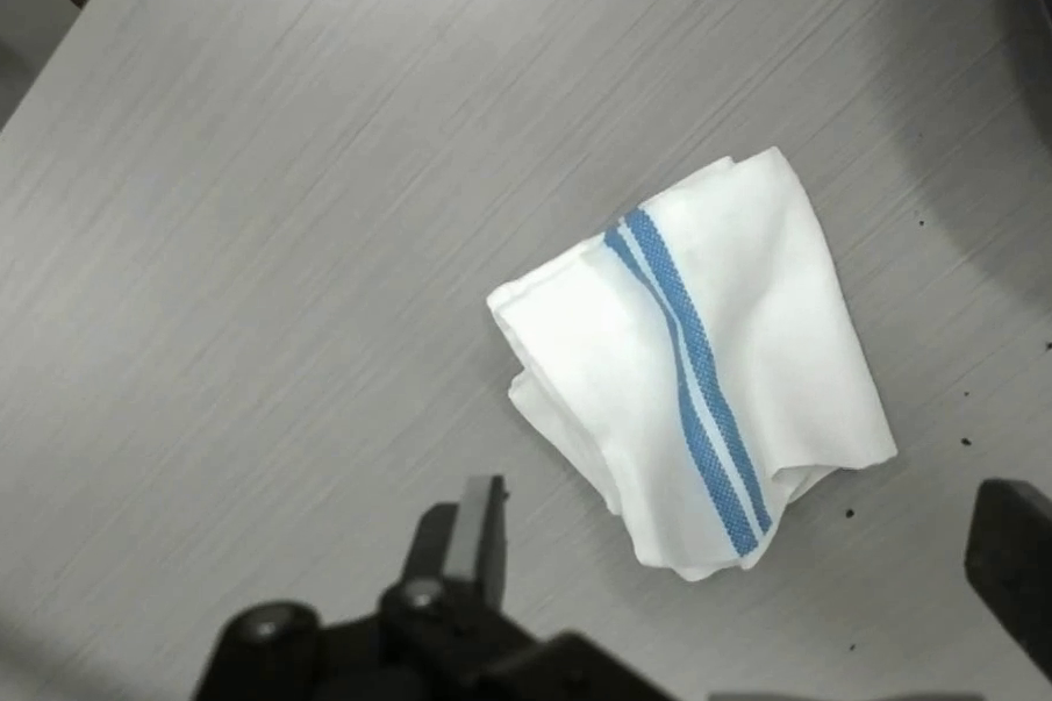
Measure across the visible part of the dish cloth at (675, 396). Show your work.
Actual size ≈ 14.4 cm
Edge pixels: (568, 459), (842, 300)
Size in pixels = √((842 - 568)² + (459 - 300)²) = 317 px
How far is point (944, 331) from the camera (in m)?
0.387
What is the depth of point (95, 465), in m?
0.430
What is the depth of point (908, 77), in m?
0.344
